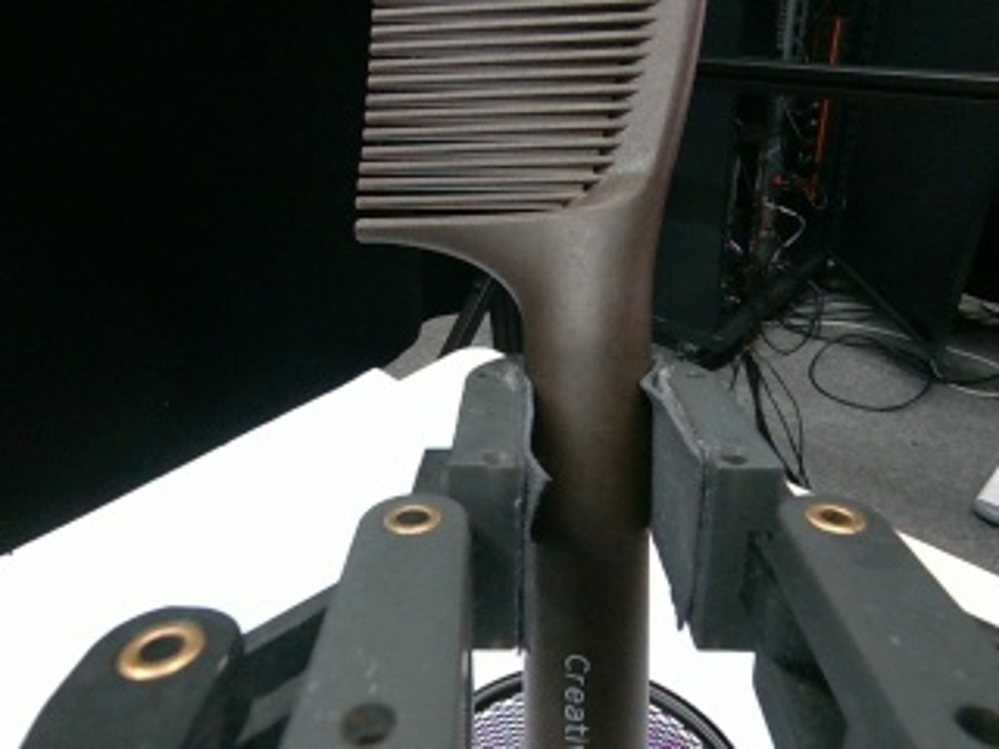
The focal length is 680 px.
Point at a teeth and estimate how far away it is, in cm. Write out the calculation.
Location: (501, 76)
Endpoints: (366, 107), (629, 107)
Apparent span = 629 - 366 = 263 px
True span ≈ 3.9 cm
Depth = focal length · true span / apparent span = 680 · 3.9 / 263 = 10.1 cm
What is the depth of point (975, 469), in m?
1.295
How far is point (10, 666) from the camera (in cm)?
31.2
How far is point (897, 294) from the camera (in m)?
1.570
